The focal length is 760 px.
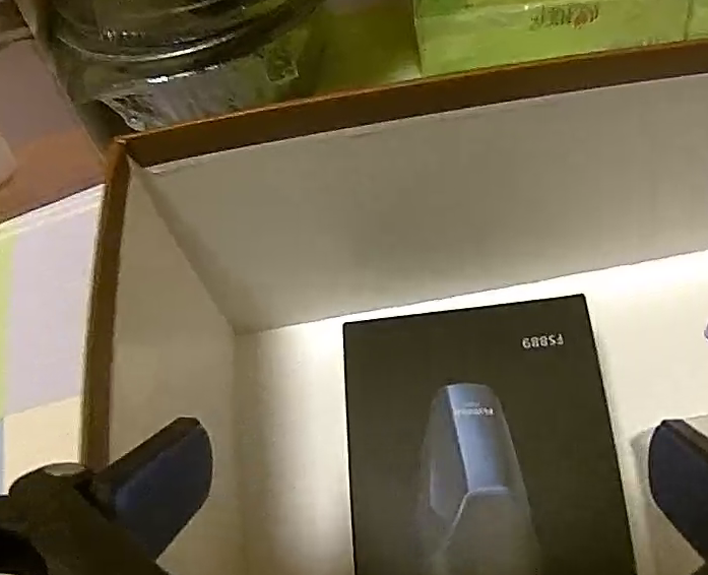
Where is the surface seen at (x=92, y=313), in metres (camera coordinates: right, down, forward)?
(-0.064, 0.007, 0.176)

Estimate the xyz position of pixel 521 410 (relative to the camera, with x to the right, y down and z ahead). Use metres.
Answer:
(0.049, 0.037, 0.219)

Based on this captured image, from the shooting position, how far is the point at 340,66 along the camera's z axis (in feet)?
1.159

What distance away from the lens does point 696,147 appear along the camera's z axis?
0.224 meters

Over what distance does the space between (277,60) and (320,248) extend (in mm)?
91

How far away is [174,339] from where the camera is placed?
0.737 feet

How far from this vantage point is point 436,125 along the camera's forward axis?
20.7 centimetres

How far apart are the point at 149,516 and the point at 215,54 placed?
202 millimetres

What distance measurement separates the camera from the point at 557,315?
23.3cm

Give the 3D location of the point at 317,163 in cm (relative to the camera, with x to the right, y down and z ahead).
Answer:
(-1.1, -3.6, 21.7)

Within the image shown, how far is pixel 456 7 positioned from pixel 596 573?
23.2 cm

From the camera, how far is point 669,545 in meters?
0.225

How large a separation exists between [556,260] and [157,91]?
0.549 feet

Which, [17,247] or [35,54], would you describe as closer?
[35,54]

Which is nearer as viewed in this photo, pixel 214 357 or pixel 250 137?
pixel 250 137

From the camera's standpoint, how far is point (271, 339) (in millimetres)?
296

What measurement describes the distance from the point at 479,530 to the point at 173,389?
96 millimetres

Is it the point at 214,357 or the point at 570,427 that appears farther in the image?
the point at 214,357

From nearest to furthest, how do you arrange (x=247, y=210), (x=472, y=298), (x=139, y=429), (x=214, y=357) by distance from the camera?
(x=139, y=429), (x=247, y=210), (x=214, y=357), (x=472, y=298)

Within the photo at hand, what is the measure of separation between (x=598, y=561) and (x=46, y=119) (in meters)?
0.279

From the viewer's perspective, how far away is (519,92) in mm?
199

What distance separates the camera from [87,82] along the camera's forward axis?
0.286 m

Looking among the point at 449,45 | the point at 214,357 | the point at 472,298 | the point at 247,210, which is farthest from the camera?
the point at 449,45
